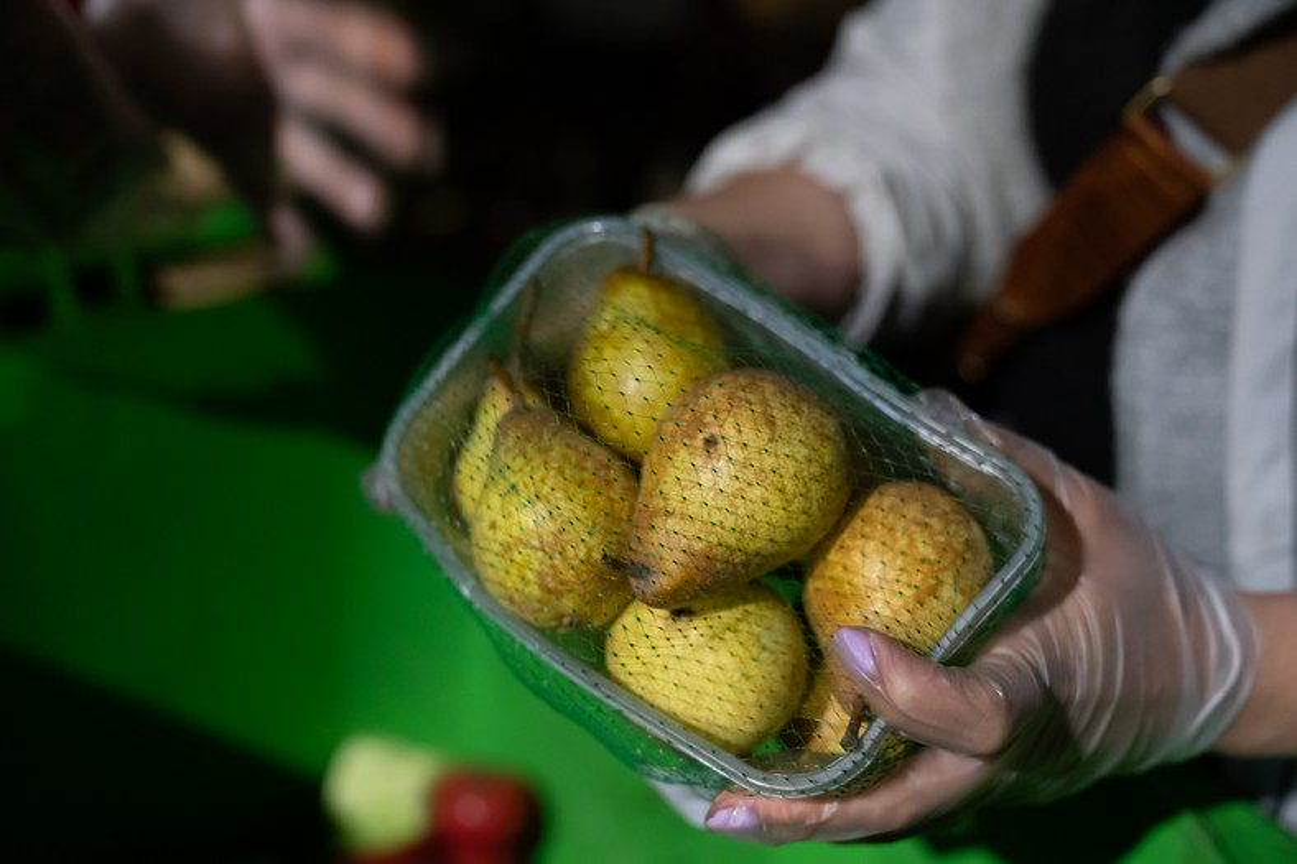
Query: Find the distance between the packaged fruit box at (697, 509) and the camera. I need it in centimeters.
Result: 50.5 centimeters.
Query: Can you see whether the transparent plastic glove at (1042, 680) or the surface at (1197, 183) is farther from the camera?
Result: The surface at (1197, 183).
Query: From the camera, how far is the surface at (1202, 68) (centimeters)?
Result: 65.8 centimeters.
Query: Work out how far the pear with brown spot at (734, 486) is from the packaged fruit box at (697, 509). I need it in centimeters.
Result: 1.3 centimeters.
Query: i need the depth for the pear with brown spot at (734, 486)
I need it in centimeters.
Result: 50.7 centimeters.
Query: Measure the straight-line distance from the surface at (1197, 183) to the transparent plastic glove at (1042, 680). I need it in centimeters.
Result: 23.1 centimeters.
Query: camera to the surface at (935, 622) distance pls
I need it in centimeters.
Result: 51.0 centimeters.
